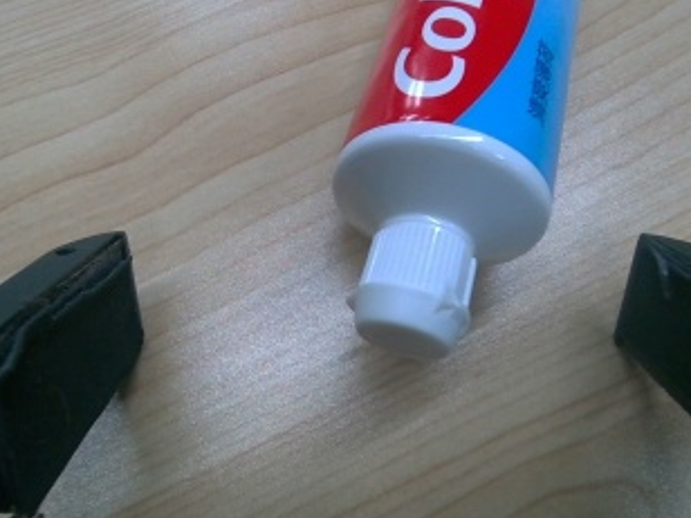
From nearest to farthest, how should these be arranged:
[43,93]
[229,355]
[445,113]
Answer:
1. [445,113]
2. [229,355]
3. [43,93]

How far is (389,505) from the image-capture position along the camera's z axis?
8.7cm

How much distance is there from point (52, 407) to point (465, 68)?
0.077m

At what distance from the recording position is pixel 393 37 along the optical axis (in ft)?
0.296

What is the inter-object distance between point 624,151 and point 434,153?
0.070m

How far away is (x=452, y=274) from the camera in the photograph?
0.239ft

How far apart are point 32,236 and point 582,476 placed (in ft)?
0.397

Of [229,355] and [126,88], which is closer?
[229,355]

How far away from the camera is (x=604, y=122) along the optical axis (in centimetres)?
11.9

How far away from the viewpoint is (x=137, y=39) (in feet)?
0.415

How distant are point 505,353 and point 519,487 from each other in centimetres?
2.5

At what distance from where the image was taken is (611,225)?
0.108m

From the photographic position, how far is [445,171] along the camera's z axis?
0.239 ft

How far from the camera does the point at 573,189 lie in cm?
11.1

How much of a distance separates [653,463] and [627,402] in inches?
0.44

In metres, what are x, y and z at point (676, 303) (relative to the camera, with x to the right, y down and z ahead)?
(0.050, 0.007, 0.073)

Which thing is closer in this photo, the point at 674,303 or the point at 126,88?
the point at 674,303

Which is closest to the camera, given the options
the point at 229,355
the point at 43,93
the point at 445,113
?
the point at 445,113

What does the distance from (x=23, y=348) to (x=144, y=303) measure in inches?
1.65

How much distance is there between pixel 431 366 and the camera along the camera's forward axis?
0.314 feet

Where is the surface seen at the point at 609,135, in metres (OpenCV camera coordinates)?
(0.064, -0.030, 0.117)

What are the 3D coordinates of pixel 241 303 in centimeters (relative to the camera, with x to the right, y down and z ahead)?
(-2.1, 0.9, 10.0)
